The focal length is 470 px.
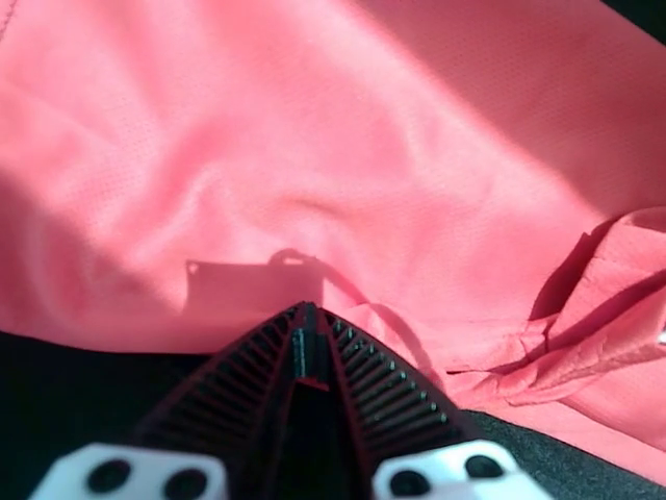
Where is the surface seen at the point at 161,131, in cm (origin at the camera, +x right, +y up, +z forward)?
(-5.5, 3.7, 15.7)

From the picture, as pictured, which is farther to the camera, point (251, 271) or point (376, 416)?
point (251, 271)

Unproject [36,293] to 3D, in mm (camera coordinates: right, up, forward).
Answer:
(-101, -17, 165)

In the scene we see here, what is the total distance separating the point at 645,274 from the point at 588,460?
0.076 meters

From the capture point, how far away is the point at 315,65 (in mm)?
152

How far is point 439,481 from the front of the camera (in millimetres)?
74

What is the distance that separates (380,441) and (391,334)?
0.287ft

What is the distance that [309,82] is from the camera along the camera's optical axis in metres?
0.153

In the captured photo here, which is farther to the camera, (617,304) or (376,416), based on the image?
(617,304)

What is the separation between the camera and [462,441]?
0.084 m

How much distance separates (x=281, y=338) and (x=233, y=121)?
0.078 metres

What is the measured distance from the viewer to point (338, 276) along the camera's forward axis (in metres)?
0.170

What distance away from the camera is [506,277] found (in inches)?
6.60

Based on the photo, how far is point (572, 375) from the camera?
162mm

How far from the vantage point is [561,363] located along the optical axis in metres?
0.162

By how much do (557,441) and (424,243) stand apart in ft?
0.303

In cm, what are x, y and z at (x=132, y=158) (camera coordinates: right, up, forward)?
(-6.5, 2.8, 15.9)

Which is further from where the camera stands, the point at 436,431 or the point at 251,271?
the point at 251,271

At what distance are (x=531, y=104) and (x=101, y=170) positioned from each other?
144 millimetres

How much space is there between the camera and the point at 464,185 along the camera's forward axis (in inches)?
6.30
